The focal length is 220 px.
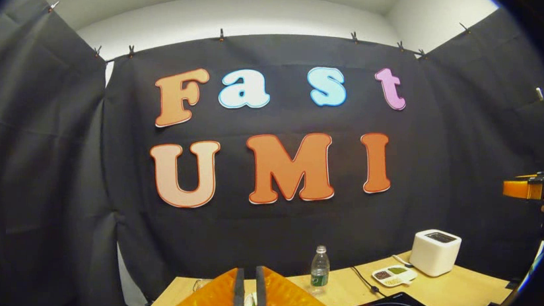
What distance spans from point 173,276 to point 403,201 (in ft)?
3.862

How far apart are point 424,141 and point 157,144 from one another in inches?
49.55

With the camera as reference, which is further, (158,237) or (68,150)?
(158,237)

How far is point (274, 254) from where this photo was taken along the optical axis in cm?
79.6

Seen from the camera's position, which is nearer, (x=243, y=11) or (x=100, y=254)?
(x=100, y=254)

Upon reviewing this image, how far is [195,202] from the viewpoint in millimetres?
809

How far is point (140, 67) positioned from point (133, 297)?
1.393 metres

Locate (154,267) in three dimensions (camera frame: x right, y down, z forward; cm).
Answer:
(-57.1, 64.5, 77.7)

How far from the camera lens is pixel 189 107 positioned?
854mm

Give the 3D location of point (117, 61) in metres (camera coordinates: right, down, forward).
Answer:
(-0.865, -0.629, 0.860)

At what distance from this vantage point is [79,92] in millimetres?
643

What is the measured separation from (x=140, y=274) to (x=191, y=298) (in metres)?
1.039

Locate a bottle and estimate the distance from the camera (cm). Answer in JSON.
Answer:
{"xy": [320, 266], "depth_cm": 56.0}

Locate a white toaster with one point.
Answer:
(435, 251)

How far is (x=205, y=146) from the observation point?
82.5cm

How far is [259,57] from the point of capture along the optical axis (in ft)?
2.912

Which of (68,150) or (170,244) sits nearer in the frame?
(68,150)

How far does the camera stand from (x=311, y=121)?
838mm

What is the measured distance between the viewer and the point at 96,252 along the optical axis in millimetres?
548
